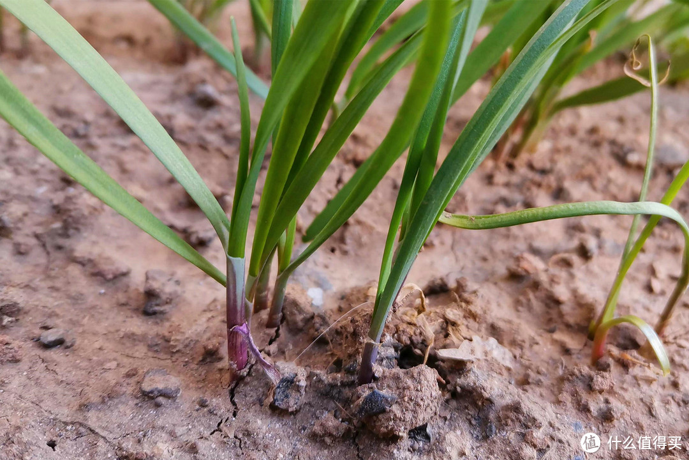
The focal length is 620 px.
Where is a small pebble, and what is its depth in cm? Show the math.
Pixel: (161, 384)
Opposite edges: (142, 381), (181, 390)
Apparent span = sqrt((181 - 142)**2 + (390 - 381)**2) = 40 px
True span ~ 1.1 cm
Depth = focal length * true span / apparent span = 620 * 1.1 / 40 = 17.1 cm
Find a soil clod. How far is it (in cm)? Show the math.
Pixel: (406, 401)
Opposite edges: (369, 428), (437, 373)
Apparent span = sqrt((437 - 369)**2 + (428 - 373)**2) = 87 px
True span ~ 2.2 cm
Depth = focal length * true span / apparent span = 620 * 2.2 / 87 = 15.7 cm
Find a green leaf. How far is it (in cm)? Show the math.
Pixel: (286, 154)
Opposite edges: (249, 274), (335, 36)
Apparent span = sqrt((335 - 249)**2 + (274 - 36)**2) = 253 px
True span ~ 5.9 cm
Depth = focal length * true span / apparent span = 620 * 5.9 / 253 = 14.5 cm
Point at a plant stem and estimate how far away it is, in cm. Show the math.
Pixel: (236, 314)
Opposite edges: (235, 258), (236, 371)
Apparent span = sqrt((236 - 235)**2 + (371 - 258)**2) = 113 px
True span ~ 3.0 cm
Depth = focal length * true span / apparent span = 620 * 3.0 / 113 = 16.5 cm
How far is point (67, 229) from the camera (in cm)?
20.8
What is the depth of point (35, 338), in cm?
17.5
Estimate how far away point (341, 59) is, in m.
0.139
